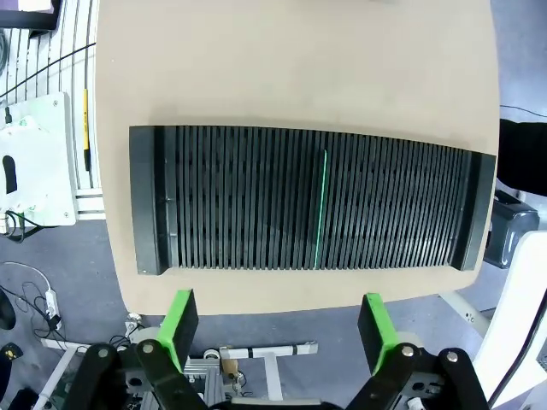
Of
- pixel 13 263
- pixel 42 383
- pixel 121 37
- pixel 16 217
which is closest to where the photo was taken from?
pixel 121 37

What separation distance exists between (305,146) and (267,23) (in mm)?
164

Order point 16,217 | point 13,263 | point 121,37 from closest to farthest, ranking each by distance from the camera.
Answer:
point 121,37, point 16,217, point 13,263

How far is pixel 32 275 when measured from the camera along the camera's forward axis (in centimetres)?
131.2

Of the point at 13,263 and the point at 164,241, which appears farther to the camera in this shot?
the point at 13,263

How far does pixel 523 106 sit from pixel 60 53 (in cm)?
207.2

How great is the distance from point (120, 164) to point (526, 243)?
0.73 m

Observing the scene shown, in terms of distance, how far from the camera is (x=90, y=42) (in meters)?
0.41

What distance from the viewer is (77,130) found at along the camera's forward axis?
0.46 m

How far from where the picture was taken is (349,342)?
5.218ft

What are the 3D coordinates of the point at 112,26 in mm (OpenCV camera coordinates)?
(-209, -242, 304)

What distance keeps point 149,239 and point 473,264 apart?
0.46m

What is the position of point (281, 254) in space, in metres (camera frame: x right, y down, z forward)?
(0.011, 0.054, 0.392)

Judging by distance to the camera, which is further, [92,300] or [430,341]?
[430,341]

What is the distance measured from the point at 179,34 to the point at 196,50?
0.104 feet

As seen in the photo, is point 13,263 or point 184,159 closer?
point 184,159

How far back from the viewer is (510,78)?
1.22m

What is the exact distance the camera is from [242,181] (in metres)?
0.36

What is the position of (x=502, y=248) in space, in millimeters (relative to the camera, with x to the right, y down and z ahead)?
(973, 150, 1037)

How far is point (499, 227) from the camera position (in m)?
1.06

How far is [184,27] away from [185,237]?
0.27 meters

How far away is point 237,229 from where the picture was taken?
375 mm

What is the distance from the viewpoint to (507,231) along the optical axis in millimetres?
1010
